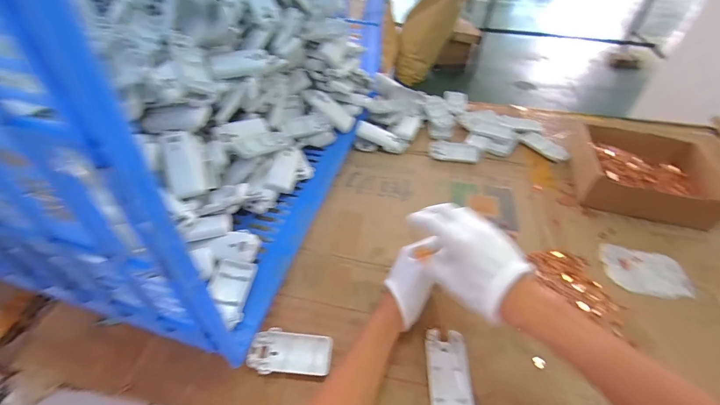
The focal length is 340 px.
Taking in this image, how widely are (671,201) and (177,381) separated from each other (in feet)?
2.44

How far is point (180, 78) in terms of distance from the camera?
0.47 meters

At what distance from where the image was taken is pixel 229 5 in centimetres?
56.3

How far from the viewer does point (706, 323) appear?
1.478ft

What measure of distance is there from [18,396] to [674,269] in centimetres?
86.2

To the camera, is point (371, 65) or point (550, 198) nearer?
point (550, 198)

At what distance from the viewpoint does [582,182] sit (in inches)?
23.38

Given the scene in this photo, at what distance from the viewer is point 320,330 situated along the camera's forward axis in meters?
0.44

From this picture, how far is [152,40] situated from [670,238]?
85.5 centimetres

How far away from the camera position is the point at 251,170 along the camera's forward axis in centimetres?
54.3

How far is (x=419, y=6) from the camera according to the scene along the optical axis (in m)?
1.97

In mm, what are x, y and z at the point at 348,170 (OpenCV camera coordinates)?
(-22, -60, 645)

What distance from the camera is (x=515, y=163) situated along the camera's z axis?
2.174 ft

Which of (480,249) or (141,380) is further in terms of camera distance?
(141,380)

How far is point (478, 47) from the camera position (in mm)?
2029

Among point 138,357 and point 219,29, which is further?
point 219,29

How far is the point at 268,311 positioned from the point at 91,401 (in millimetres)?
210

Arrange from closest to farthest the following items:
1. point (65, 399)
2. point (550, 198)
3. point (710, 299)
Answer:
point (65, 399)
point (710, 299)
point (550, 198)

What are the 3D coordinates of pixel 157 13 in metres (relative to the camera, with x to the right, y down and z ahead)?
(-0.309, -0.288, 0.518)

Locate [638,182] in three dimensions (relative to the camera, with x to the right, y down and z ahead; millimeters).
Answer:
(473, -34, 578)

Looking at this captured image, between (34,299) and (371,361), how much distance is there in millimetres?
438

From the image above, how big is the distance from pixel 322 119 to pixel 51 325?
49.5 centimetres

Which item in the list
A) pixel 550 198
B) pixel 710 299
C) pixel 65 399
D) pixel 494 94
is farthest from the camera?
pixel 494 94
